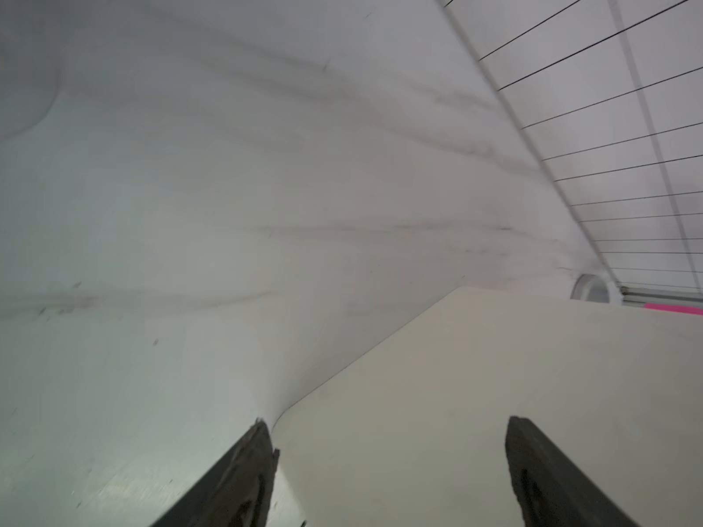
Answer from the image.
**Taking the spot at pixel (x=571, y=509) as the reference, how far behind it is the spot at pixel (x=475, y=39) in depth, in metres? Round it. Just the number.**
0.30

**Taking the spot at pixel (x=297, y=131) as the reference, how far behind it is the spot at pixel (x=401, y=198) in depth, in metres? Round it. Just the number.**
0.06

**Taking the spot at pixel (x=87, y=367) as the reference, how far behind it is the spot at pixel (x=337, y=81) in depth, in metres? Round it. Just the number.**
0.08

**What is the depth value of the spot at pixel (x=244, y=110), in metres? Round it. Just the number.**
0.24

